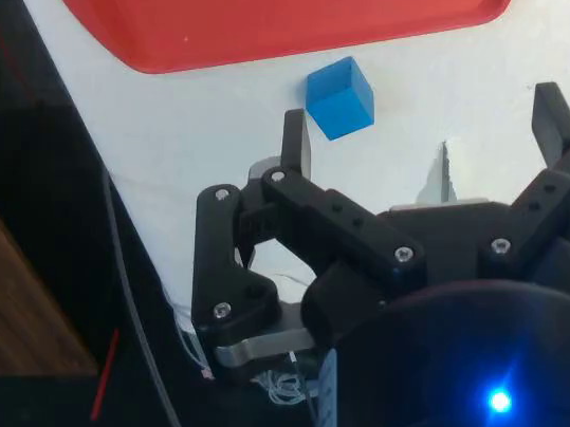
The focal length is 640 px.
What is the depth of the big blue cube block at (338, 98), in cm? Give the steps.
Physical size ≈ 6.6 cm
Edges: (325, 68), (353, 130)
Size in the image = sqrt((353 - 325)^2 + (130 - 68)^2) = 68 px
Distance = focal length * physical size / size in the image = 640 * 6.6 / 68 = 62.1 cm
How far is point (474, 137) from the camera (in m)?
0.680
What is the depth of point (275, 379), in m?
1.047
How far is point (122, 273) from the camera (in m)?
0.750
